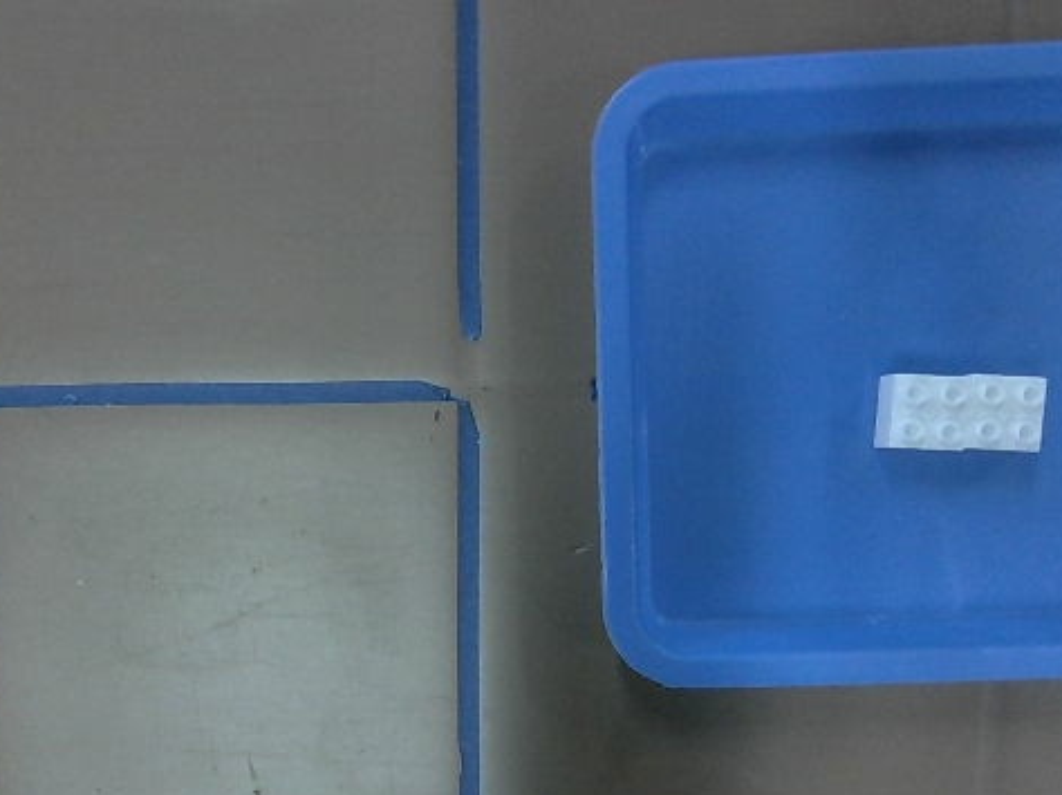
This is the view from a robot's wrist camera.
**Question:** Is the white block at (986, 413) narrow enough relative to a 3 inches gripper opening? Yes or no?
**Answer:** yes

**Question:** In the photo, is the blue tray at (823, 225) right or left of the white block at (986, 413)?
**Answer:** left

**Question:** The blue tray at (823, 225) is the goal: which vertical direction on screen gets the white block at (986, 413) there?
**Answer:** up

